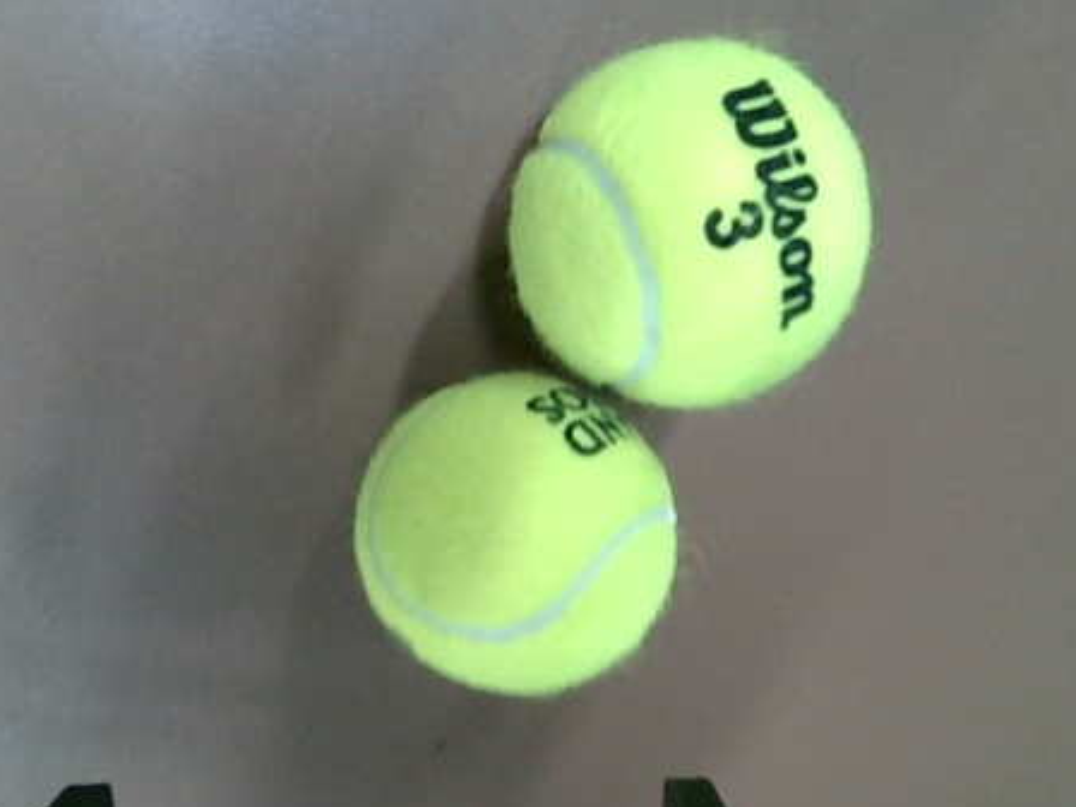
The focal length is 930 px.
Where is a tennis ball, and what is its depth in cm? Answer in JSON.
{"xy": [512, 505], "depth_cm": 17.2}
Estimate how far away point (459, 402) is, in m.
0.184
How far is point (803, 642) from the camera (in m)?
0.268
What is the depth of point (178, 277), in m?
0.200
